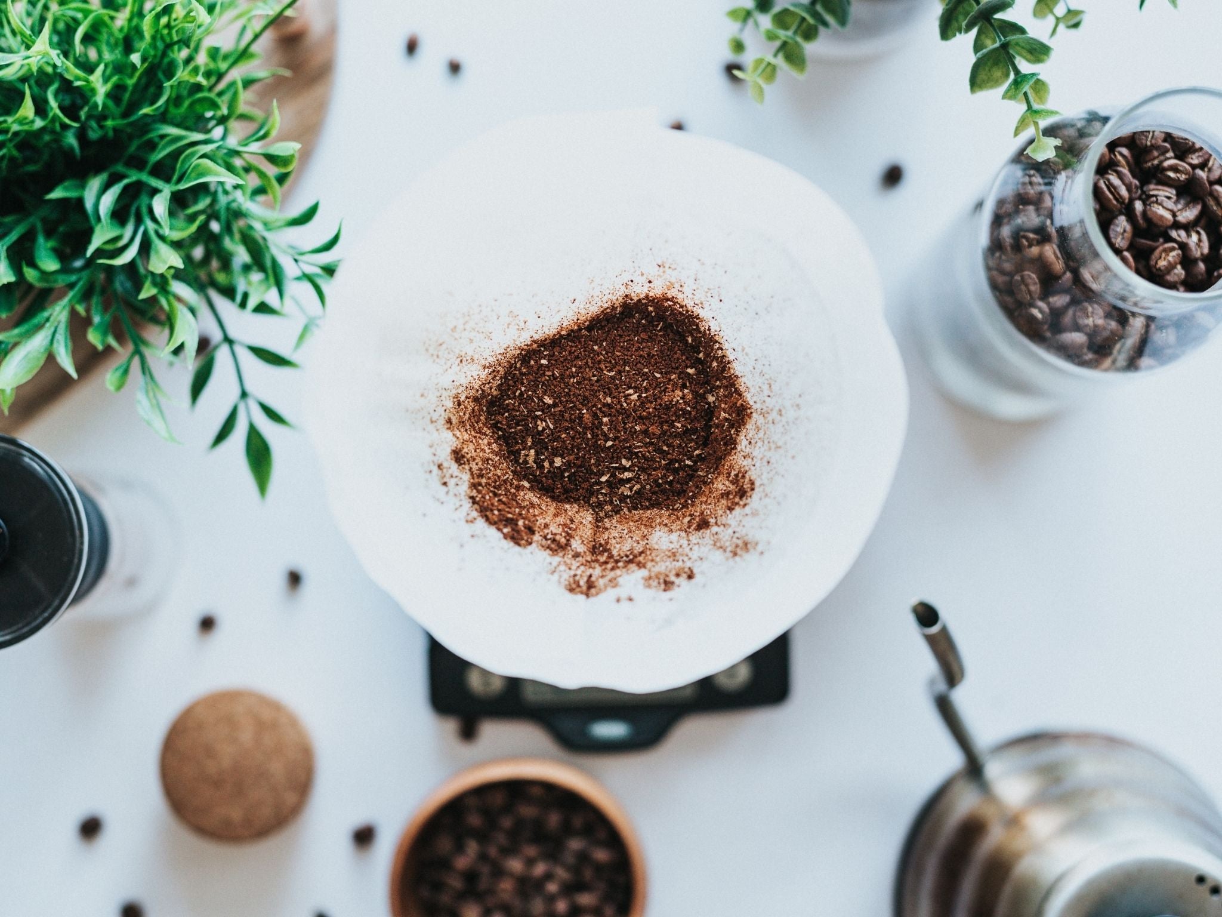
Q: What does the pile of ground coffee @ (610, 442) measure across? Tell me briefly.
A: 7.9 centimetres
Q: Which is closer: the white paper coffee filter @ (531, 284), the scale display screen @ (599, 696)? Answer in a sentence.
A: The nearer one is the white paper coffee filter.
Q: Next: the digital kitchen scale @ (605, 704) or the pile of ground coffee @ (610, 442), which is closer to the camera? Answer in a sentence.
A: The closer one is the pile of ground coffee.
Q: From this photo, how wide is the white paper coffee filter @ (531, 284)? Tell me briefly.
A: The white paper coffee filter @ (531, 284): about 15.7 centimetres.
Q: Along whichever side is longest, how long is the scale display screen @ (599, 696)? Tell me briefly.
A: Somewhere around 5.7 centimetres.
